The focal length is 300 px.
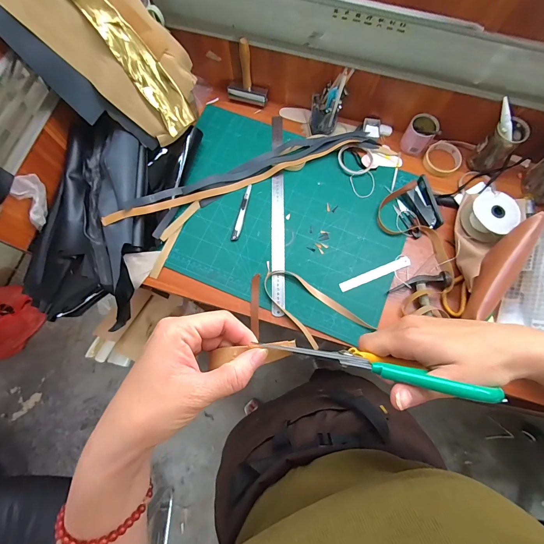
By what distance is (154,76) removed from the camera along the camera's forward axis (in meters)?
0.63

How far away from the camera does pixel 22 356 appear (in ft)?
4.35

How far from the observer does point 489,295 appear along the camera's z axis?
59.9cm

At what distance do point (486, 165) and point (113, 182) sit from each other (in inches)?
33.95

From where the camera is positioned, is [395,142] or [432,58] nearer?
[432,58]

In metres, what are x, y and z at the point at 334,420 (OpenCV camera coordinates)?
(0.085, 0.200, 0.411)

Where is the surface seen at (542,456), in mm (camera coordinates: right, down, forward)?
(1033, 706, 1160)

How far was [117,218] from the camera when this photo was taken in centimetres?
63.9

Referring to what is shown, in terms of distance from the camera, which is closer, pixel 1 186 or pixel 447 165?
pixel 1 186

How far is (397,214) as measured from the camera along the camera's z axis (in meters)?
0.72

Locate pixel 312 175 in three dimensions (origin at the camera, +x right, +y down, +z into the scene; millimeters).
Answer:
(99, -236, 747)

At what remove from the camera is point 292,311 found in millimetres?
663

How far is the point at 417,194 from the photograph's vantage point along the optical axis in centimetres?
70.2

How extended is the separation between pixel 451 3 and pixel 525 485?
1.58 metres

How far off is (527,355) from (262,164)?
65.0 centimetres

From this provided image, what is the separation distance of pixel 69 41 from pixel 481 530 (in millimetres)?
856

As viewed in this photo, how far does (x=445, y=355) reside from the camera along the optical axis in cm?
23.9

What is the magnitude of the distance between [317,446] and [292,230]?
1.527ft

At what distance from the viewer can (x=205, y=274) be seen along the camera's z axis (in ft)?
2.26

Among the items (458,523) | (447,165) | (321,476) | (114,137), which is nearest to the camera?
(458,523)

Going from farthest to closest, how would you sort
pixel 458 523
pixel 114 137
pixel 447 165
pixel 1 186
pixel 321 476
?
pixel 447 165
pixel 114 137
pixel 1 186
pixel 321 476
pixel 458 523

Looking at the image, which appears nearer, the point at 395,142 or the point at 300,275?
the point at 300,275

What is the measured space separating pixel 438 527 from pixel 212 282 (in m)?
0.56
